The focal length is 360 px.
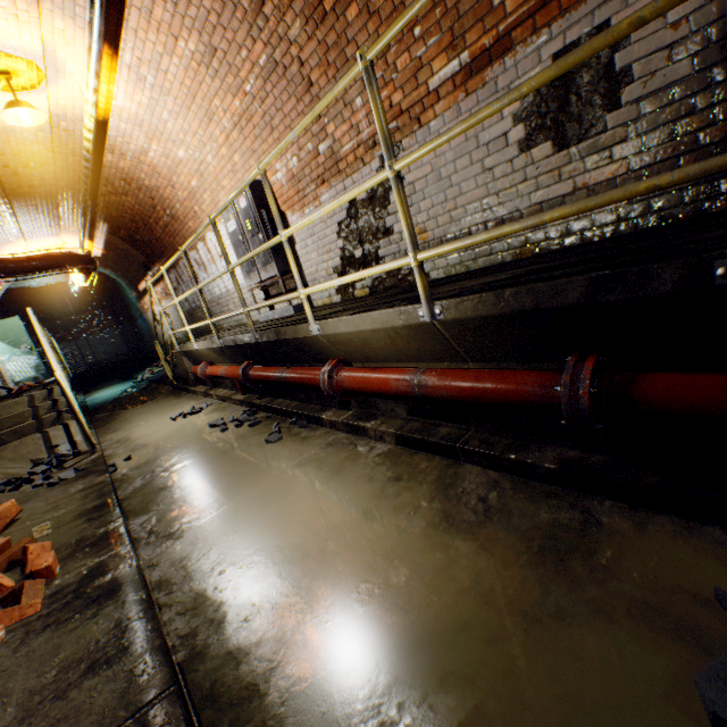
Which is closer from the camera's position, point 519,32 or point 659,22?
point 659,22

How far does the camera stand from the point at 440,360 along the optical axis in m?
2.44

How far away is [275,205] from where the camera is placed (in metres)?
2.78

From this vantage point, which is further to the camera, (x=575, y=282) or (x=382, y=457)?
(x=382, y=457)

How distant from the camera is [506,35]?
246cm

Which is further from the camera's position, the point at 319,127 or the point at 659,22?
the point at 319,127

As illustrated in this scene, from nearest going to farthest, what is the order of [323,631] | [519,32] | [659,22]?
[323,631]
[659,22]
[519,32]

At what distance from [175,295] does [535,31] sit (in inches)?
214

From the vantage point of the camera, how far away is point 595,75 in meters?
2.16

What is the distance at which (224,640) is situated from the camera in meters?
1.51

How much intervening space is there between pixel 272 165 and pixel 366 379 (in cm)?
367

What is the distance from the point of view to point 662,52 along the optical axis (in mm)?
1977

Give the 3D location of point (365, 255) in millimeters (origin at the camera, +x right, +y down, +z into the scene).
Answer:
(20, -1275, 4273)

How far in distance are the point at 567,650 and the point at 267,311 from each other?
244 inches

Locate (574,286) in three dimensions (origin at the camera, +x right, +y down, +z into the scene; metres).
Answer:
(0.85, -0.31, 1.46)

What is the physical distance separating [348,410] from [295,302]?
3.09 meters

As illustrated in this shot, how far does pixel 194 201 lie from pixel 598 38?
7.24 metres

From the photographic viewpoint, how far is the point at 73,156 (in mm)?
6648

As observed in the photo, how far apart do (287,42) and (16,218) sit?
9060 millimetres

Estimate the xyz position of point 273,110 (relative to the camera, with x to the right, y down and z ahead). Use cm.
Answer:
(-107, -299, 430)

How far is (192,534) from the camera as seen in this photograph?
7.70 ft

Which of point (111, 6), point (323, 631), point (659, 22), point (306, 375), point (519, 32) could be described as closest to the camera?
point (323, 631)

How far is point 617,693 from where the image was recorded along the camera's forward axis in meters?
0.98
